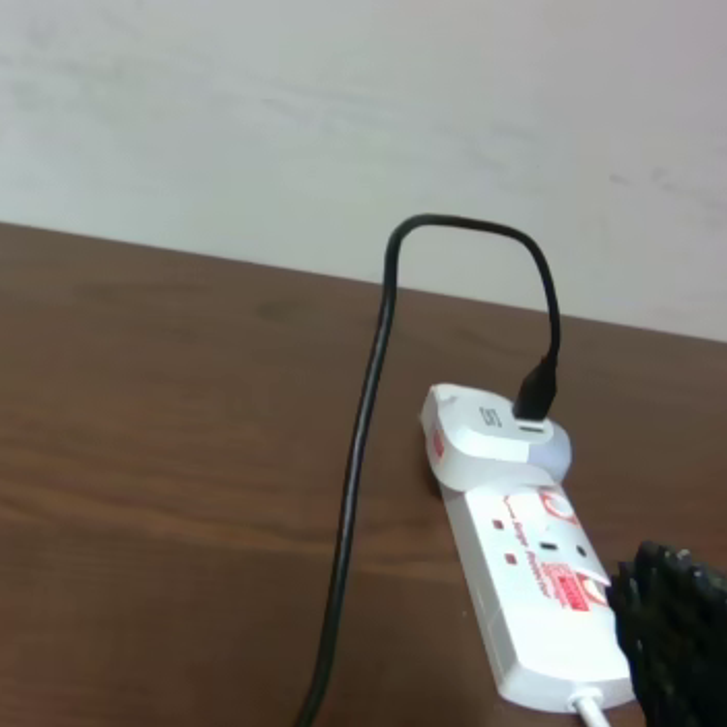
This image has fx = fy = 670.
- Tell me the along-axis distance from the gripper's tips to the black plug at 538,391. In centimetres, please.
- It's 24.4 cm.
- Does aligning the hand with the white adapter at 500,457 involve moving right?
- Yes
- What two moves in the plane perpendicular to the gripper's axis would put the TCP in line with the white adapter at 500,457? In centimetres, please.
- Shift 11.5 cm to the right and 11.2 cm down.
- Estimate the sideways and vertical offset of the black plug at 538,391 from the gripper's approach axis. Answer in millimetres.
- In the gripper's own frame, pointing the fingers straight at the black plug at 538,391 calls for a shift of 137 mm to the right and 85 mm down.
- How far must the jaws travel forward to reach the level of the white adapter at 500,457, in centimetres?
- That'd be 22.1 cm.
